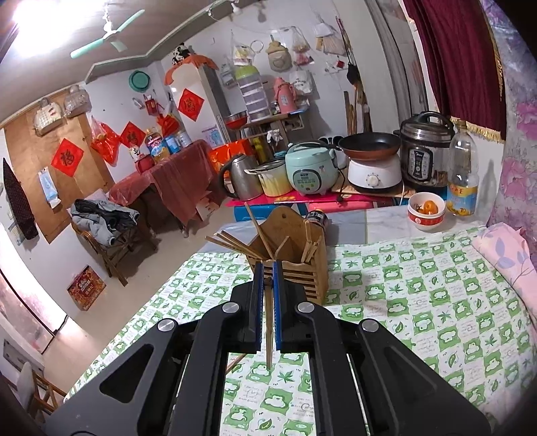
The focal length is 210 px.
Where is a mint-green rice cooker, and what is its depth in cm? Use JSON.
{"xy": [311, 171], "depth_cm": 76.7}
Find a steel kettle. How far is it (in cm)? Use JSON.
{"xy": [240, 179], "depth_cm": 98.9}
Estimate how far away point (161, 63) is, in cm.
210.4
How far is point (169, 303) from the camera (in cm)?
49.1
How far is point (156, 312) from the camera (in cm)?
46.4
